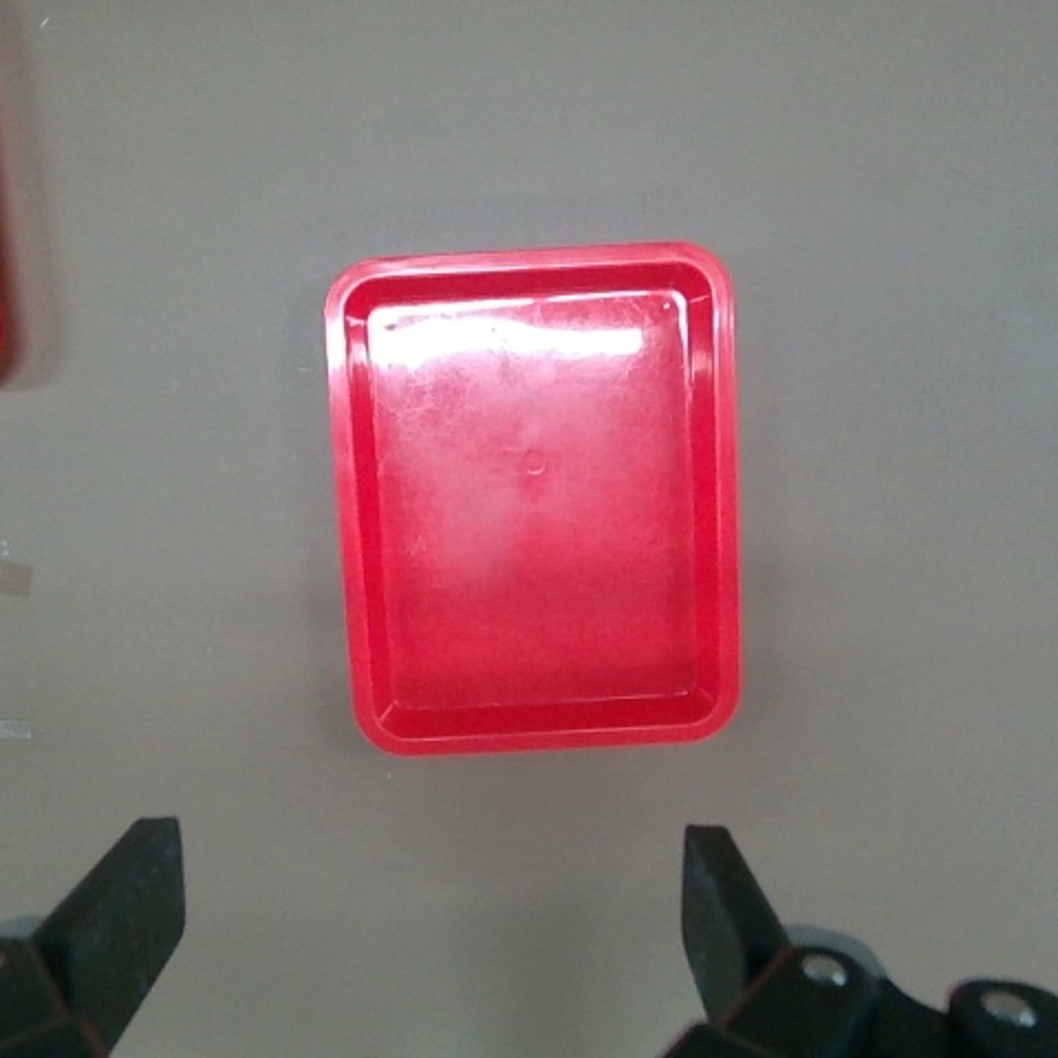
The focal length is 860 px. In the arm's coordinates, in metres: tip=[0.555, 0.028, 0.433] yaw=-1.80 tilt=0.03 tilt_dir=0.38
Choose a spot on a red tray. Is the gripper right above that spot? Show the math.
Red tray: at (536, 497)
Spot straight below the gripper: (485, 560)
Offset right in the image ≈ 0.035 m
Offset up in the image ≈ 0.043 m
Image right, in the arm's axes = (cos(yaw), sin(yaw)) = (cos(-1.80), sin(-1.80)) = (-0.227, -0.974)
Image up, in the arm's axes = (-sin(yaw), cos(yaw)) = (0.974, -0.227)
Move = offset right × image right + offset up × image up = 0.035 × (-0.227, -0.974) + 0.043 × (0.974, -0.227) = (0.034, -0.044) m
New position = tip + move = (0.555, 0.028) + (0.034, -0.044) = (0.589, -0.016) m
Distance to move = √(0.034² + (-0.044)²) = 0.056 m
Lined up (within 0.02 m)? 0.056 ≥ 0.02, so no
